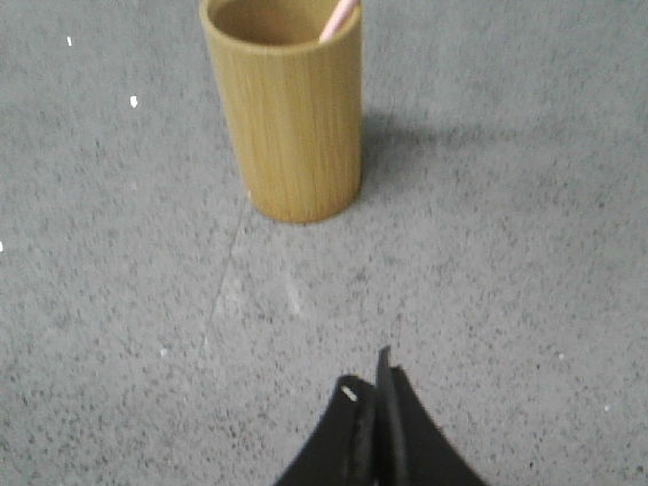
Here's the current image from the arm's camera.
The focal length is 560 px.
the pale pink chopstick at (332, 29) offset from the fingertips along pointing direction - 213 mm
the pale pink chopstick at (332, 29) horizontal side vs hand - left
the pale pink chopstick at (332, 29) vertical displacement from fingertip boresight, wrist camera - up by 80 mm
